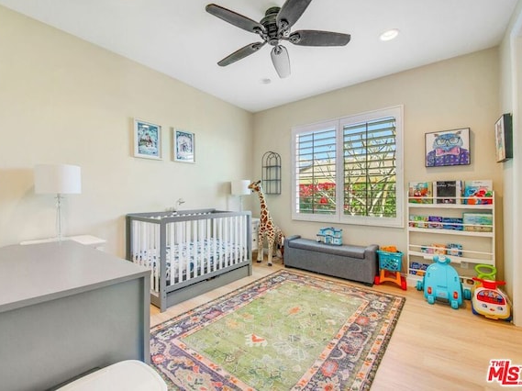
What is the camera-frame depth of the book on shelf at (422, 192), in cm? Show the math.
Edge pixels: (408, 192), (432, 192)
True size across the line of sight ~ 29.3 cm
Apparent size = 432 - 408 = 24 px
Focal length ~ 250 px
Depth = focal length * true size / apparent size = 250 * 29.3 / 24 = 305.2 cm
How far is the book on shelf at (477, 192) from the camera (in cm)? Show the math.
Edge pixels: (463, 192), (493, 192)
True size across the line of sight ~ 32.2 cm
Apparent size = 493 - 463 = 30 px
Depth = focal length * true size / apparent size = 250 * 32.2 / 30 = 268.3 cm
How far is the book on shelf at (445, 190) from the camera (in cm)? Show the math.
Edge pixels: (433, 192), (461, 192)
True size across the line of sight ~ 32.5 cm
Apparent size = 461 - 433 = 28 px
Depth = focal length * true size / apparent size = 250 * 32.5 / 28 = 290.2 cm
